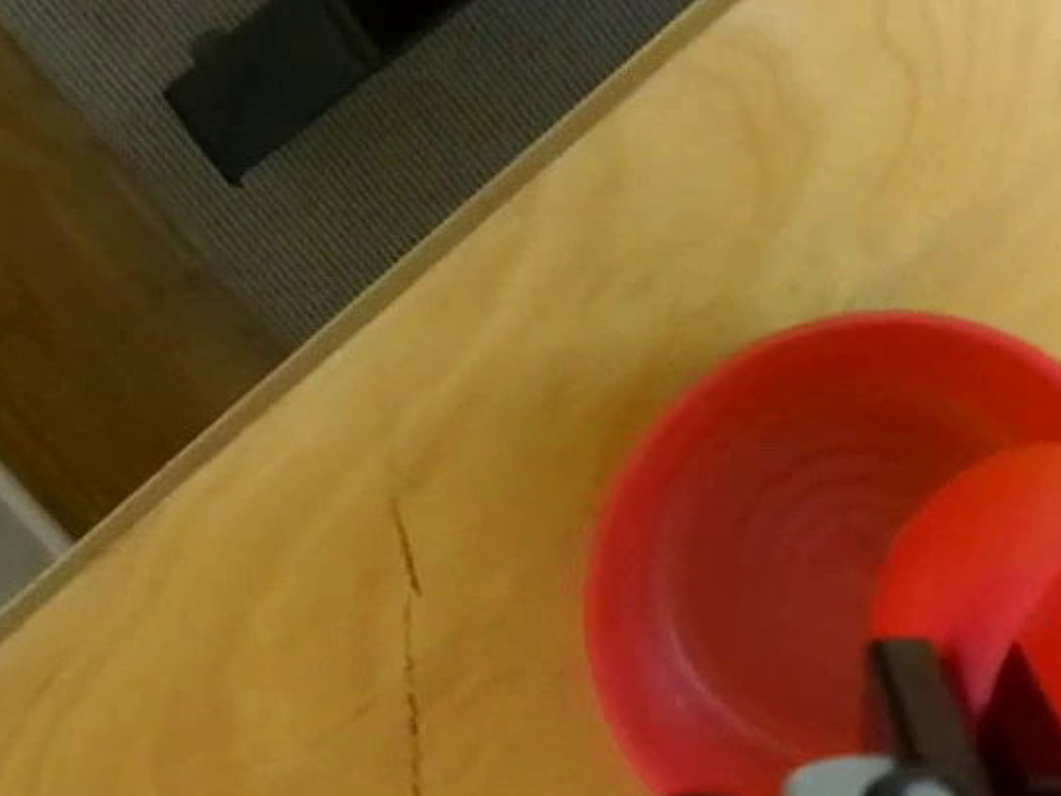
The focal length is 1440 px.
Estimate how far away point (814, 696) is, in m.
0.33
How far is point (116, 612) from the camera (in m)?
0.33
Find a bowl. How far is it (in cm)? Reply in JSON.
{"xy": [732, 549], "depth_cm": 32.6}
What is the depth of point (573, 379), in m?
0.33
